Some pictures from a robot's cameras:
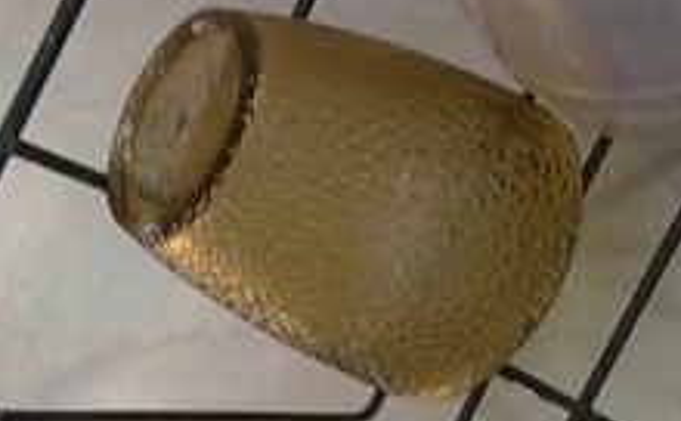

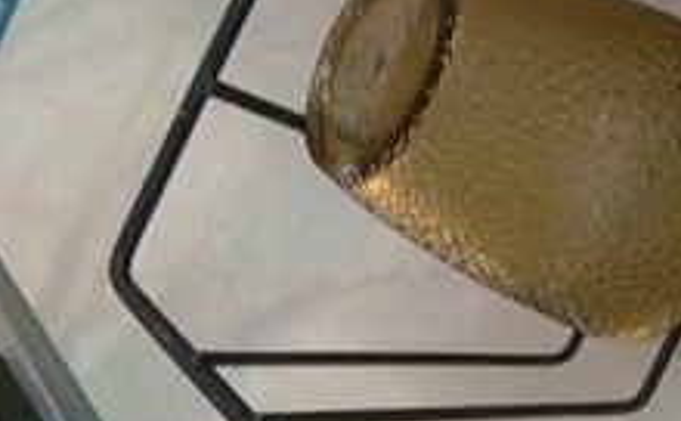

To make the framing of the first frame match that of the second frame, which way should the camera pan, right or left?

Left

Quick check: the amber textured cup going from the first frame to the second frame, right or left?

Right

